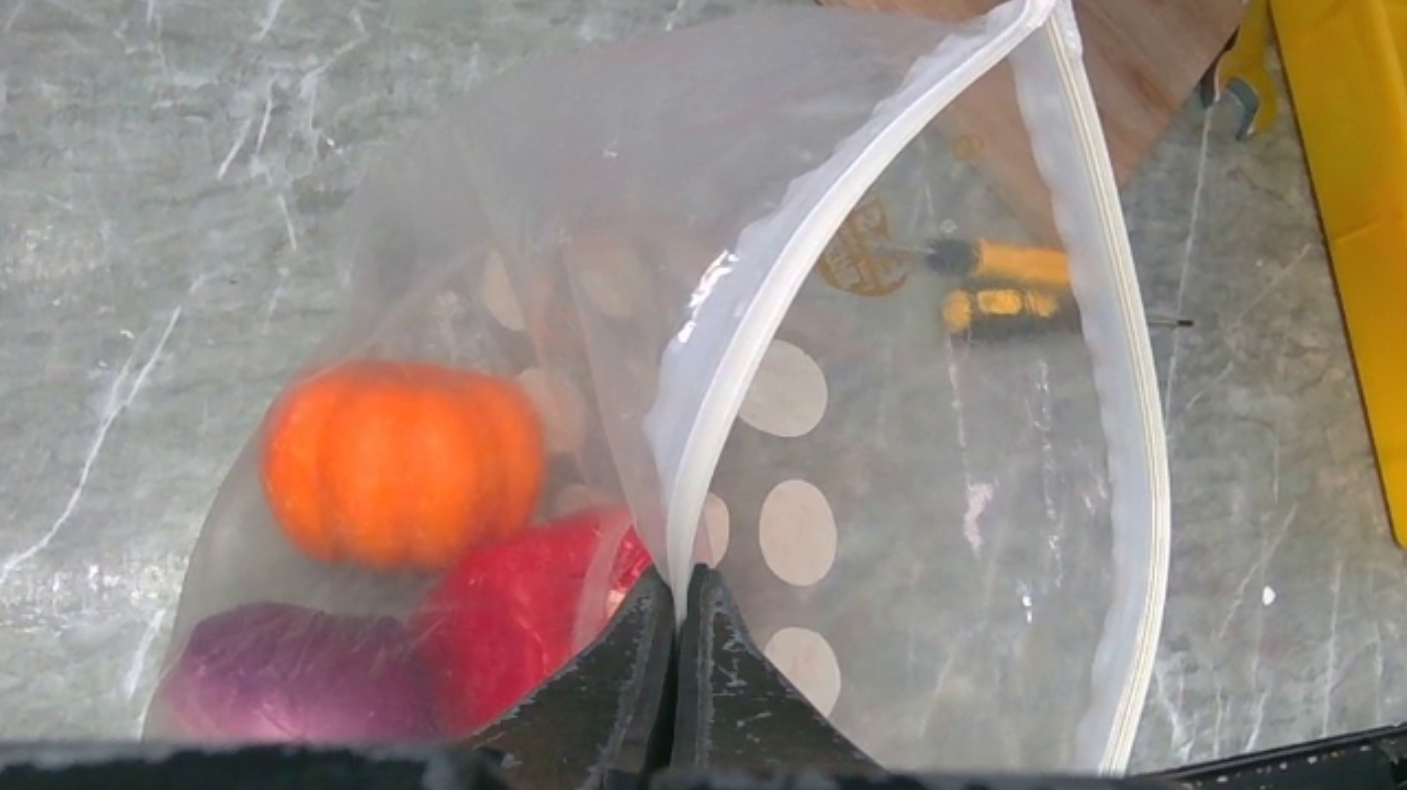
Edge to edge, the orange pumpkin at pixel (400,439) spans 3 in.
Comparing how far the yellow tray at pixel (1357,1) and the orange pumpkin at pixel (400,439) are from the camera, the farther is the yellow tray.
